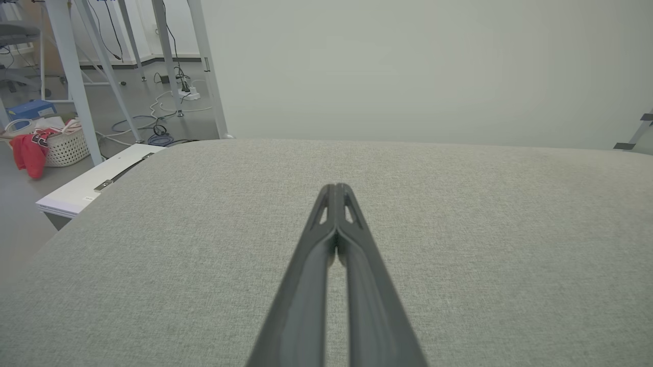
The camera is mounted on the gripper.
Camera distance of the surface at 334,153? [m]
Maybe 0.413 m.
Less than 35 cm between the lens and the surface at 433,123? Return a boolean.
false
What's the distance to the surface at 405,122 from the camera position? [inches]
26.2 in or so.
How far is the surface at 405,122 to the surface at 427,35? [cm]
I get 20.6 cm.
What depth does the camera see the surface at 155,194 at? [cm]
About 32.5 cm from the camera.
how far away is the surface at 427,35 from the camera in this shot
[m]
Close to 0.546 m.
